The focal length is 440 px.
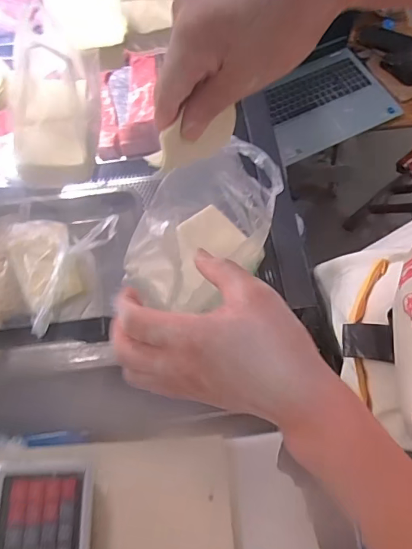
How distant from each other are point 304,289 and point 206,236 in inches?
6.14

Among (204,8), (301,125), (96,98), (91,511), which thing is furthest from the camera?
(301,125)

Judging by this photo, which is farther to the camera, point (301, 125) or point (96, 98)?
point (301, 125)

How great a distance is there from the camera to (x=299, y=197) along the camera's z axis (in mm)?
1644

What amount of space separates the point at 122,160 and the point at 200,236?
47.8cm

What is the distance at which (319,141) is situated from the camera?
3.619 ft

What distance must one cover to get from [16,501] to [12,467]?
2.9 cm

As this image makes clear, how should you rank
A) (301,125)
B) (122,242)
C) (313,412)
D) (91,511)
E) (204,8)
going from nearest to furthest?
(204,8) < (313,412) < (91,511) < (122,242) < (301,125)

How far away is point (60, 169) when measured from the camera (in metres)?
0.607

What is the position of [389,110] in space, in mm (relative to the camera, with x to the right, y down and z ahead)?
(484, -437, 1172)

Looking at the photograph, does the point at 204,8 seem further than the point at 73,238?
No

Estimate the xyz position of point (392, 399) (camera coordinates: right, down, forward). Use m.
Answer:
(0.156, 0.104, 0.392)

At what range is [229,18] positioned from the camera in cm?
25.6

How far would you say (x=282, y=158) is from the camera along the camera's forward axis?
3.581 ft

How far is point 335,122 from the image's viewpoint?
113.2 centimetres

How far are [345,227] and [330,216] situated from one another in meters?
0.072

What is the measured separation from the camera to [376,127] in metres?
1.154

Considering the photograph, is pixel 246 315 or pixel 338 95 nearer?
pixel 246 315

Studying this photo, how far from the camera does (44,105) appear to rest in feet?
2.021

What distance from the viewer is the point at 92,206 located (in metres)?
0.839

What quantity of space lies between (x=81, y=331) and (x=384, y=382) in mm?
344

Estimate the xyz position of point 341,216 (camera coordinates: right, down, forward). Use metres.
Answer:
(0.515, -0.228, 1.706)

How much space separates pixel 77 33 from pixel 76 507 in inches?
27.10
